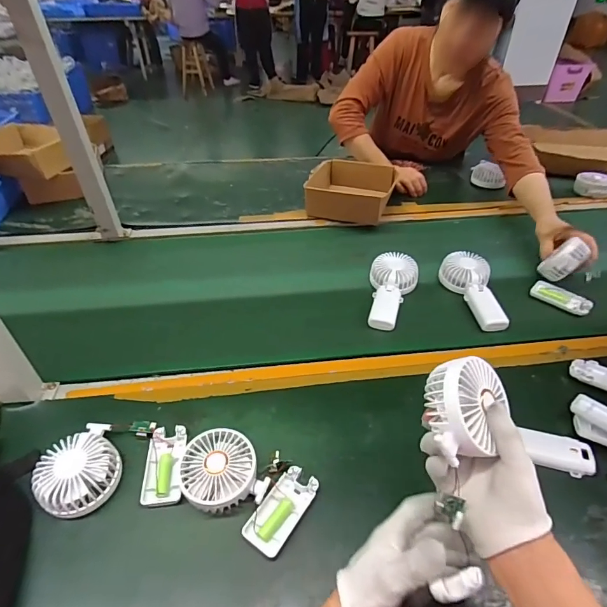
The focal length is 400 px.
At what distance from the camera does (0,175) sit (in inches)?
37.09

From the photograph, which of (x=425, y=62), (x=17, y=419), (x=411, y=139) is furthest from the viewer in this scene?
(x=411, y=139)

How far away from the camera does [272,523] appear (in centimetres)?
44.2

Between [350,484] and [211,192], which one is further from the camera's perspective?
[211,192]

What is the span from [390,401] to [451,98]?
0.913 m

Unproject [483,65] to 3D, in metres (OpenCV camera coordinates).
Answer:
(0.459, -0.607, 1.023)

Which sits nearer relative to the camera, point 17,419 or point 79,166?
point 17,419

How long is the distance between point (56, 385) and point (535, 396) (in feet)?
2.284

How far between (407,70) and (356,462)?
39.98 inches

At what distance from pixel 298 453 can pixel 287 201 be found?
2.218 ft

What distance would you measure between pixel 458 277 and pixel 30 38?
821 mm

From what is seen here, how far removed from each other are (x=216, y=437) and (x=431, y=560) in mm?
266

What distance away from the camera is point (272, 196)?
3.411ft

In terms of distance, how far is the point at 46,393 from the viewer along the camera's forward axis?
0.571m

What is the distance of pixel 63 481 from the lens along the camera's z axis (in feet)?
1.453

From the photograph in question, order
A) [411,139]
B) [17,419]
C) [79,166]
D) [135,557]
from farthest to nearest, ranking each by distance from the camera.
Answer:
[411,139] → [79,166] → [17,419] → [135,557]

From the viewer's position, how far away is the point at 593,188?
101.7 centimetres

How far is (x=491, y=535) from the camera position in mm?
339

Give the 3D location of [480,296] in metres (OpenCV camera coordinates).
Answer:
(0.311, -0.013, 0.703)

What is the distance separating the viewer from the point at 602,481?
484mm

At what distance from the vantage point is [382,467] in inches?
19.07

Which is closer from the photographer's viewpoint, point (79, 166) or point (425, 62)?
point (79, 166)

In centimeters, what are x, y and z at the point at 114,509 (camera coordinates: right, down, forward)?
(-21.5, 23.5, 45.6)
